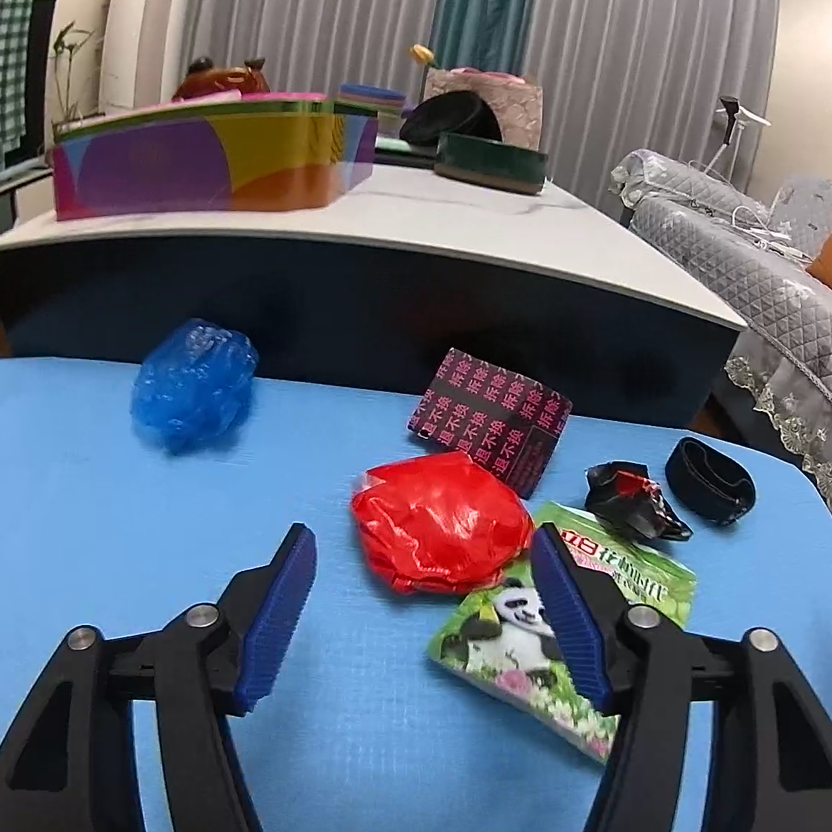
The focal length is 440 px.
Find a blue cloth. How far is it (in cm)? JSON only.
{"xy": [387, 756], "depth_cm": 11.8}
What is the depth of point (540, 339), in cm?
24.9
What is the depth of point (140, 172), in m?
0.214
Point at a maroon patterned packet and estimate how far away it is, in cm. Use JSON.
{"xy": [505, 419], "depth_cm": 22.4}
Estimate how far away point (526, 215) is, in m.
0.342
